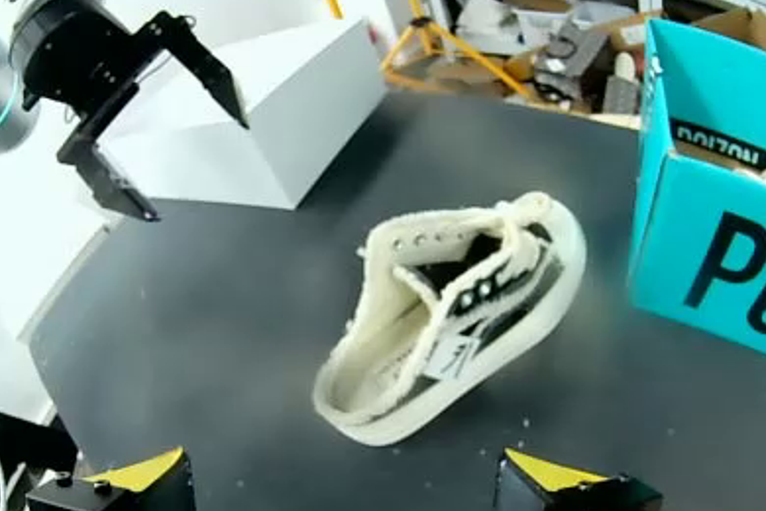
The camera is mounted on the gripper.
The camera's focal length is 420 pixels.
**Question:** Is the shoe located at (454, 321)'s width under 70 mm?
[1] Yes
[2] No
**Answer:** 2

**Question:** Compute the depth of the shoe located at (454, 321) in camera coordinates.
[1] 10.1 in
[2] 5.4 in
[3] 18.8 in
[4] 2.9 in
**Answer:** 1

